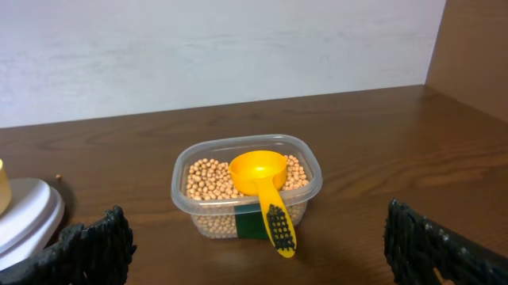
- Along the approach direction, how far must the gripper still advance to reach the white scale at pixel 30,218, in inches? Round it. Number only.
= 6
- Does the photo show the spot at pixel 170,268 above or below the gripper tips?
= Below.
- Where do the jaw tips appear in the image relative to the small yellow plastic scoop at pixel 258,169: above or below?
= Below.
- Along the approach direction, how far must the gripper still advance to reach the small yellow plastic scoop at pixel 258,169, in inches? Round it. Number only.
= 8
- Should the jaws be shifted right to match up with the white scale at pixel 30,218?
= No.
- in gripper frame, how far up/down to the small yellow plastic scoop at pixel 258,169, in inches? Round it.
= 3 down
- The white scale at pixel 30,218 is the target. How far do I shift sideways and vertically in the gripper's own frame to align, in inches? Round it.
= 10 left, 5 down
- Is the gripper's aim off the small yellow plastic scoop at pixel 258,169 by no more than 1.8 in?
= No.
